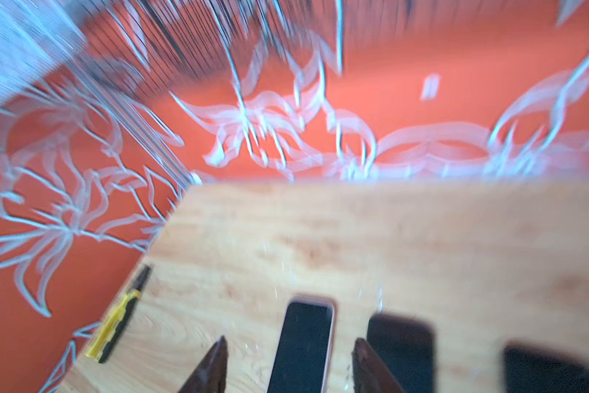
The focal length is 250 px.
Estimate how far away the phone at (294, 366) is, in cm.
34.0
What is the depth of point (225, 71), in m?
0.431
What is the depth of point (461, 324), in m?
0.287
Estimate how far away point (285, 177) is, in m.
0.584
